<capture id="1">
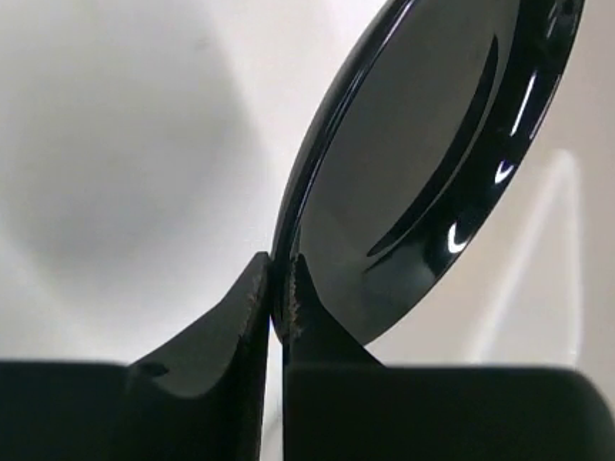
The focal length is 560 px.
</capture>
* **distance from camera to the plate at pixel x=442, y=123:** 18.4 centimeters
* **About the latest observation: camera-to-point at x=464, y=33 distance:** 15.9 centimeters
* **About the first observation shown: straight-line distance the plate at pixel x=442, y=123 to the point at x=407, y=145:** 2.0 centimeters
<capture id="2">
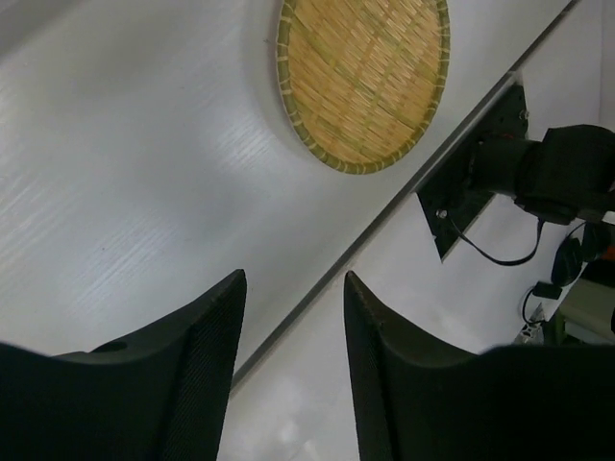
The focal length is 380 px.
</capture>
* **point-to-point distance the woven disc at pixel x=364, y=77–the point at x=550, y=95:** 34.1 centimeters
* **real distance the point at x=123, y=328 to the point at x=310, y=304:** 16.6 centimeters
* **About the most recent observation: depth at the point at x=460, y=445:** 4.2 centimeters
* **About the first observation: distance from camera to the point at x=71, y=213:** 25.5 centimeters
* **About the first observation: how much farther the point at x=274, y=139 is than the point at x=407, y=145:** 18.5 centimeters
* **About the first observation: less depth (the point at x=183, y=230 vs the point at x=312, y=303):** the point at x=312, y=303
